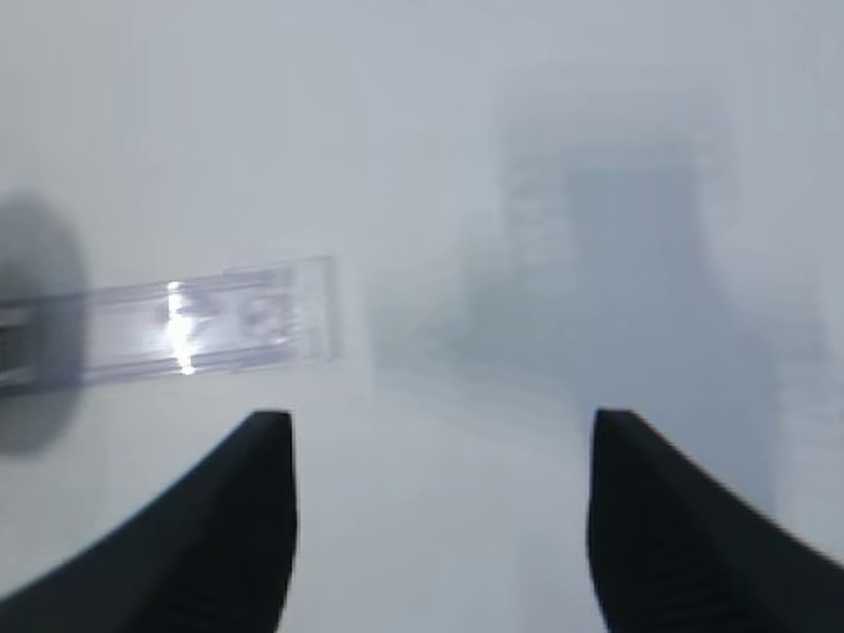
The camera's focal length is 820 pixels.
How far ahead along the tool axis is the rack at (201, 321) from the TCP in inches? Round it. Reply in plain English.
7 inches from the fingertips.

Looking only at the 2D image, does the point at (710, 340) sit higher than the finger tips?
Yes.

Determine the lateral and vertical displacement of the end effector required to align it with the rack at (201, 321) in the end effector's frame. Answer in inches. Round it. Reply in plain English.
Go 3 inches left and 2 inches down.

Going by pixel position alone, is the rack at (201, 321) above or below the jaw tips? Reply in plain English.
In the picture, the rack at (201, 321) is above the jaw tips.

